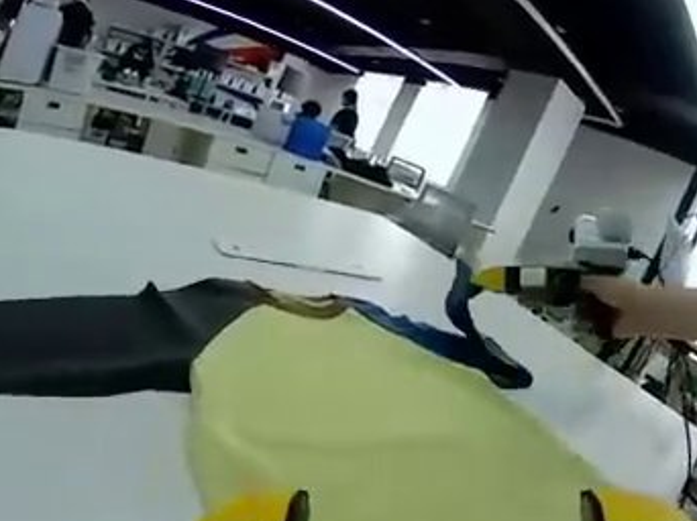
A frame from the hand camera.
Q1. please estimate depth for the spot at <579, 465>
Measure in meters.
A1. 0.352 meters.

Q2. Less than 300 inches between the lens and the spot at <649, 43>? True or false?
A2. True.

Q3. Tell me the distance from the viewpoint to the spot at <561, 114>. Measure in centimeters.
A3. 419.5 centimeters.

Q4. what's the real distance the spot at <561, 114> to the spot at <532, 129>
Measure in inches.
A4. 18.5 inches.

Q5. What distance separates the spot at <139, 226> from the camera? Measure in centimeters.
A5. 54.3 centimeters.

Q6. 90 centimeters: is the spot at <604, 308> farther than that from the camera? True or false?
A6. False.

